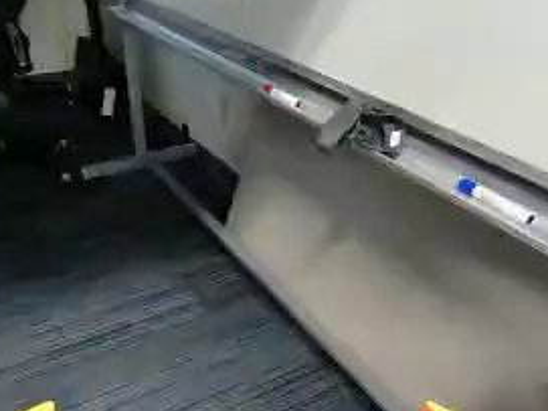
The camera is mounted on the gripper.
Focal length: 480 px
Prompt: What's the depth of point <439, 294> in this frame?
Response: 103.5 cm

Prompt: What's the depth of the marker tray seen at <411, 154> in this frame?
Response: 86.2 cm

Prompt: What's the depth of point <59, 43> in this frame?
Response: 311.4 cm

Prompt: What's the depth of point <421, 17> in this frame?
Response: 82.6 cm

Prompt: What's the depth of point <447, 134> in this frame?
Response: 81.6 cm

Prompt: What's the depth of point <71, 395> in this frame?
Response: 113.7 cm

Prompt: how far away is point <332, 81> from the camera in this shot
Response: 100.7 cm

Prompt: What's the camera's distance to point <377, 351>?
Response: 122.7 cm

